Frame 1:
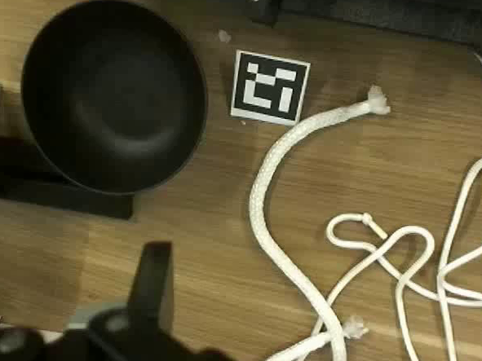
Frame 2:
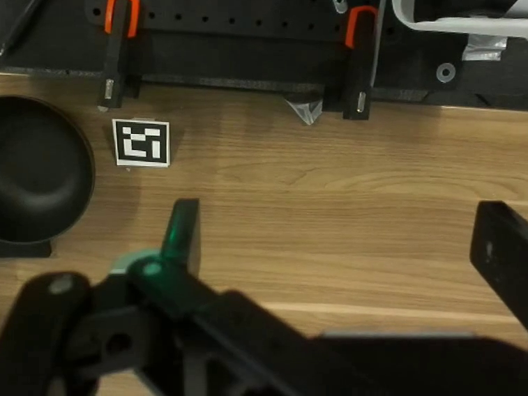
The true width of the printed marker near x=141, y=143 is 6.6 cm.
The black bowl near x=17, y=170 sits 62.8 cm from the camera.
